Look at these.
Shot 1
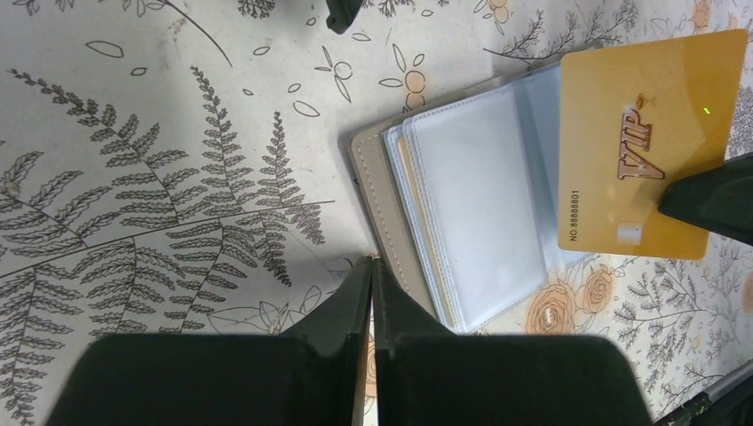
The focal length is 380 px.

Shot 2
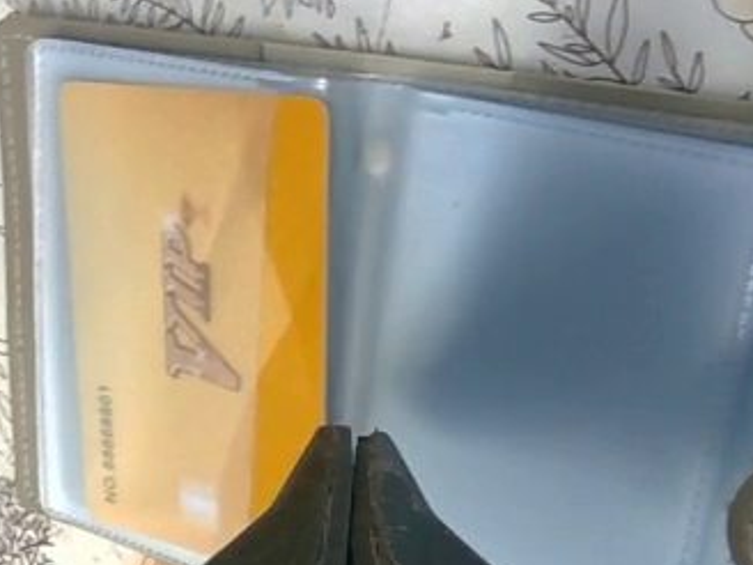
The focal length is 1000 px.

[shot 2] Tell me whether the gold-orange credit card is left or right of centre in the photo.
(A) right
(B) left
B
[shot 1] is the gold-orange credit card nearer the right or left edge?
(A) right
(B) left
A
